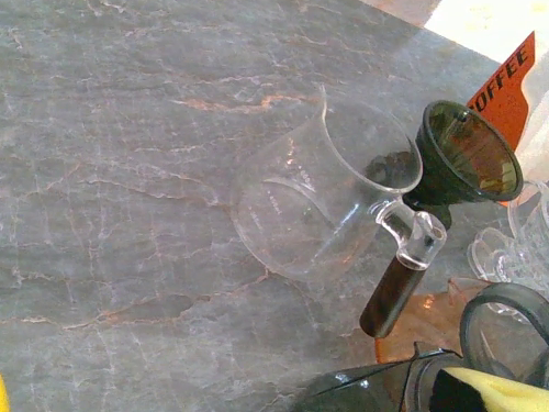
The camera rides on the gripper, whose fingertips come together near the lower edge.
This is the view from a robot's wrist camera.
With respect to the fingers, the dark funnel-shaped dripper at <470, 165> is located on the right.
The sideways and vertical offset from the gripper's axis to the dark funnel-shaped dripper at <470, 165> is 23.7 cm to the right and 4.7 cm down.
